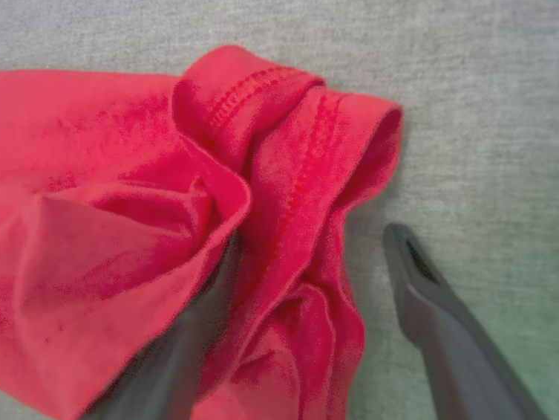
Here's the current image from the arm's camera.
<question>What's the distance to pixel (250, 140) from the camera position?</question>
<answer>Around 103mm.</answer>
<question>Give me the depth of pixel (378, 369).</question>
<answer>Around 98mm.</answer>
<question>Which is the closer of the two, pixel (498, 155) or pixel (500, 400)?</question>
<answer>Pixel (500, 400).</answer>
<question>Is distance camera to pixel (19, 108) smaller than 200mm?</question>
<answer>Yes.</answer>
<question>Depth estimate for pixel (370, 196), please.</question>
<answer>Around 95mm.</answer>
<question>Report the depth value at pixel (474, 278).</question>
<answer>Around 89mm.</answer>
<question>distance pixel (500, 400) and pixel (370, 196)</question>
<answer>Around 53mm.</answer>
